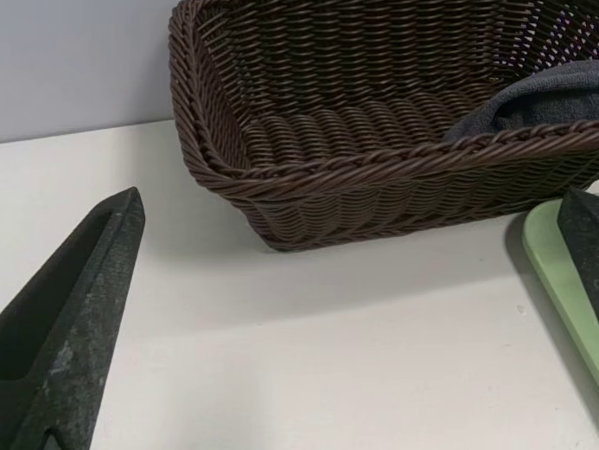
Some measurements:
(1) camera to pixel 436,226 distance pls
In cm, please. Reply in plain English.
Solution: It's about 37.2 cm away.
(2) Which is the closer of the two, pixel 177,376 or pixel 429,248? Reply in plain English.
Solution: I'd say pixel 177,376.
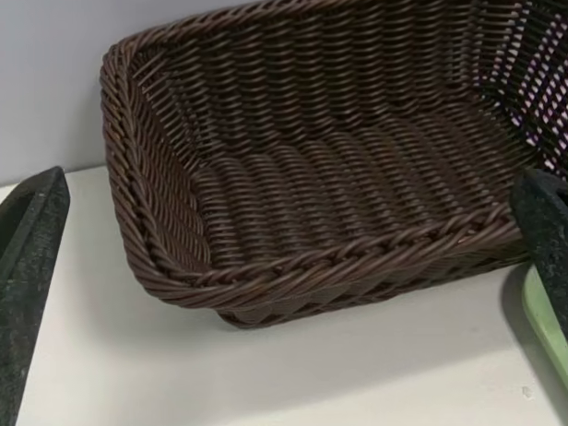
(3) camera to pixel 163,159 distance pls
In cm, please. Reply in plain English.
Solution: It's about 35.6 cm away.
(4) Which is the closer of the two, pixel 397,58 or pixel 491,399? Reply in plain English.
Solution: I'd say pixel 491,399.
